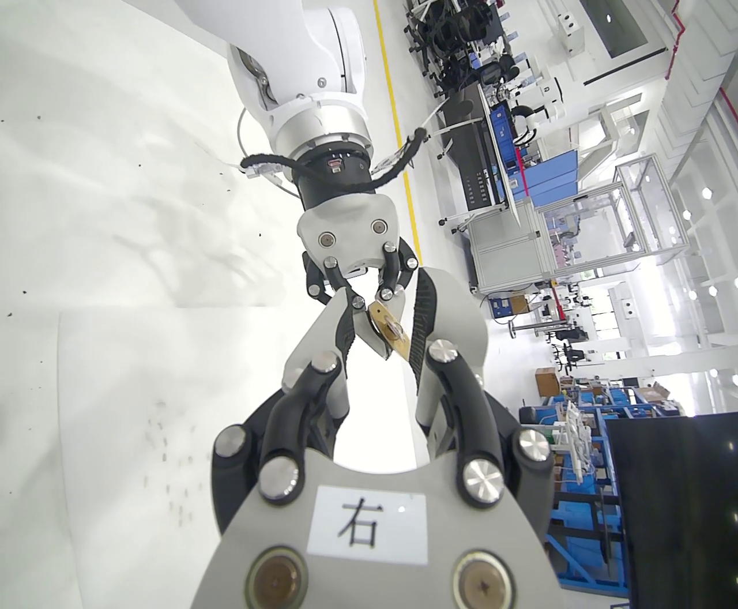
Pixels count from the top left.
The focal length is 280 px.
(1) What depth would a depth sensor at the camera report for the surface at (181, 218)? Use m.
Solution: 0.31
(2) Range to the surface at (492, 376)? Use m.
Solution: 3.41
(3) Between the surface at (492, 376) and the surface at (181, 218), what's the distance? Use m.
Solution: 3.72
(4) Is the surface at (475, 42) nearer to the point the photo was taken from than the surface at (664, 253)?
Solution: No.
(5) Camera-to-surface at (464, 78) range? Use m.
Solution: 4.29
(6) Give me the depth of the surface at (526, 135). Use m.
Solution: 3.81
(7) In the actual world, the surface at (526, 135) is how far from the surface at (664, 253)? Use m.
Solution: 2.44
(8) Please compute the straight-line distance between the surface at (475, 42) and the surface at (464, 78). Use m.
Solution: 0.71
